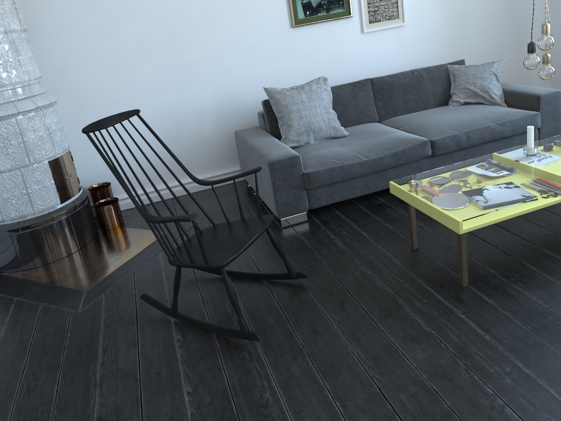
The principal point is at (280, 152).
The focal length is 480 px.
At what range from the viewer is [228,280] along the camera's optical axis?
2.14 meters

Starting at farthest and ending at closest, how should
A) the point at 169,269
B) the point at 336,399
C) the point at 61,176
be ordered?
the point at 61,176 > the point at 169,269 > the point at 336,399

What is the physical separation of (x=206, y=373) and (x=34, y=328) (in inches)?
43.8

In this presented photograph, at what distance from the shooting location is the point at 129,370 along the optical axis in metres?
2.11

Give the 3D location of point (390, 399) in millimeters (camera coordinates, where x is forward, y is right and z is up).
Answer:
(1750, 399, -895)

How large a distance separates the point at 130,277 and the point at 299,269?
41.0 inches

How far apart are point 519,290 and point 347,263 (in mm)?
858

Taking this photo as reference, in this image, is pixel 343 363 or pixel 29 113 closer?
pixel 343 363

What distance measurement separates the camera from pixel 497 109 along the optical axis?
3.76 metres

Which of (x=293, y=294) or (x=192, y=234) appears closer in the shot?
(x=293, y=294)

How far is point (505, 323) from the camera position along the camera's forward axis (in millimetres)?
2035

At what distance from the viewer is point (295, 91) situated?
3.65m

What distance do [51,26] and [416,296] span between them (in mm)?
3086

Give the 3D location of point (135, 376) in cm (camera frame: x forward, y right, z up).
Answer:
(207, -62, -96)

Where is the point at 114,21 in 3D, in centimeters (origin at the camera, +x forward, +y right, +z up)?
(365, -126, 99)

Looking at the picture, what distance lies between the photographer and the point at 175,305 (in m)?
2.39

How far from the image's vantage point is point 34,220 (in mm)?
3156

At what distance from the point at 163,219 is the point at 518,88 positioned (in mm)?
3101

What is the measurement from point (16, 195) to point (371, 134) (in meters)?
2.48

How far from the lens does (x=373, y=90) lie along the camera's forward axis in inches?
159

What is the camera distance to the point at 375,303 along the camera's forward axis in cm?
230

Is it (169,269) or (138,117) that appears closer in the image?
(138,117)

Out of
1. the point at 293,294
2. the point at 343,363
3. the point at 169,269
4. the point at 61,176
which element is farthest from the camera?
the point at 61,176
